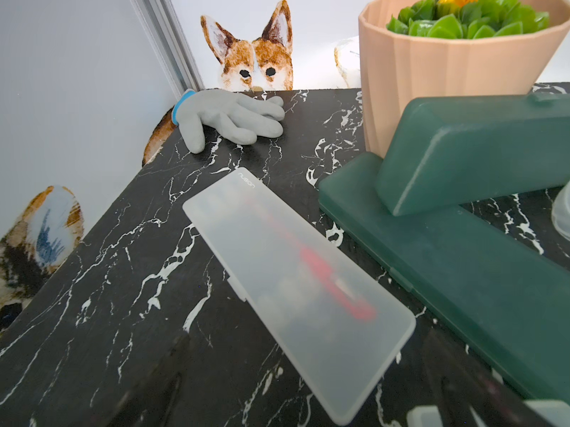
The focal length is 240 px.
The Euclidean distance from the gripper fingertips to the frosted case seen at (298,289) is 6 centimeters.
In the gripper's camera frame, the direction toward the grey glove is up.
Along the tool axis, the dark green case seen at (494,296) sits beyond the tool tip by 4 centimeters.
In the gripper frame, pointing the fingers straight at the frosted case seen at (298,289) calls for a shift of 1 centimeter to the left and 3 centimeters down.
